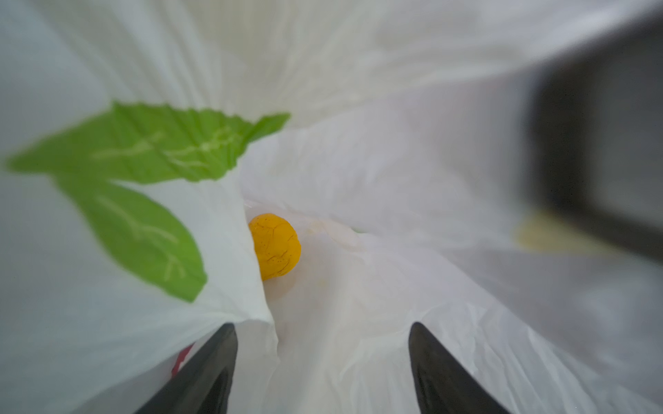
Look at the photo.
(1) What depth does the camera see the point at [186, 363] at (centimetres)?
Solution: About 7.1 centimetres
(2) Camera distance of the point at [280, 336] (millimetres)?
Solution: About 237 millimetres
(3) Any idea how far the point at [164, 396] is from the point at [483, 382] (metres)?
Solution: About 0.374 metres
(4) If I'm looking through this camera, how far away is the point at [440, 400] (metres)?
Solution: About 0.075 metres
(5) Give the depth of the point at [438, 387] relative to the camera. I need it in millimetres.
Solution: About 74 millimetres
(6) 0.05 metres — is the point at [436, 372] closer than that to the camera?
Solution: No
